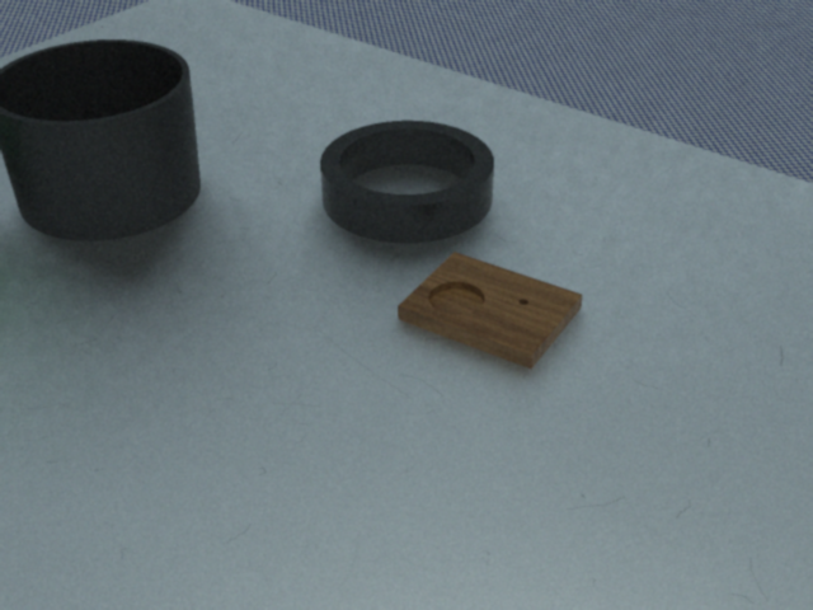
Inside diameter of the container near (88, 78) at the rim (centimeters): 10.1 centimeters
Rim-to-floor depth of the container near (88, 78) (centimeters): 6.7 centimeters
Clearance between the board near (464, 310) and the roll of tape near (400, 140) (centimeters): 2.5 centimeters
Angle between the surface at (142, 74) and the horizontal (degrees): 88 degrees
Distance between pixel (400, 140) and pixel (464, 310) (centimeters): 15.7 centimeters
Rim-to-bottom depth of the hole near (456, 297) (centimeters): 0.5 centimeters
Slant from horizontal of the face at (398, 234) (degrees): 90 degrees
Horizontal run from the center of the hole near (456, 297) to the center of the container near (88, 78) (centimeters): 23.0 centimeters
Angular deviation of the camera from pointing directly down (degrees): 53 degrees
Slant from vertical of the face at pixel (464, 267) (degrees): 90 degrees
